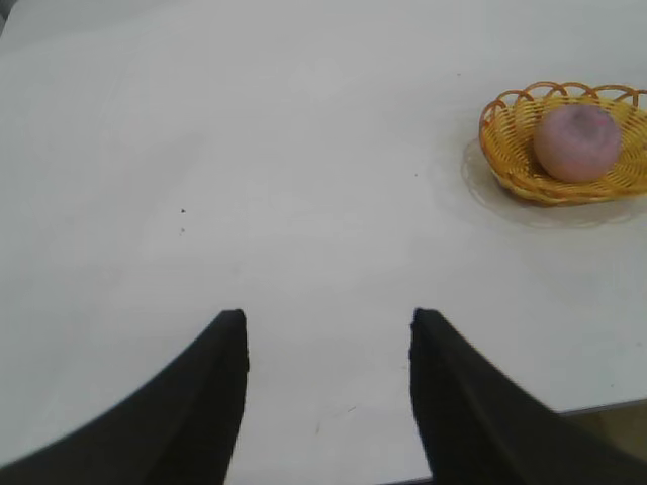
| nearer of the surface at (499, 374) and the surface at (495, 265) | surface at (499, 374) |
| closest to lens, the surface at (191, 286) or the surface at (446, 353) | surface at (446, 353) |
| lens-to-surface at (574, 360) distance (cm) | 34.2 |
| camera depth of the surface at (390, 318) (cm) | 36.2 |
